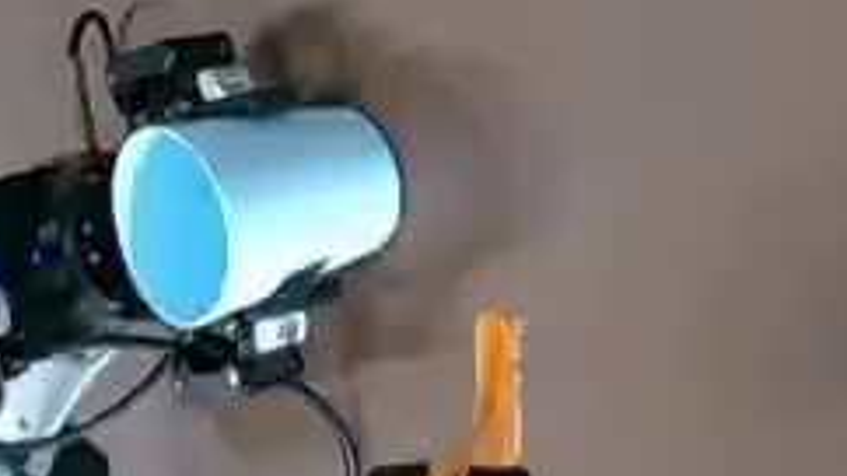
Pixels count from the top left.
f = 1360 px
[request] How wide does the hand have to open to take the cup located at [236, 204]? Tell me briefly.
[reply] 2.4 in
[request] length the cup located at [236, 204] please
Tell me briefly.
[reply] Roughly 4.1 in at its longest.
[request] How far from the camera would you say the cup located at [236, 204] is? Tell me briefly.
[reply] 17.6 in, roughly.
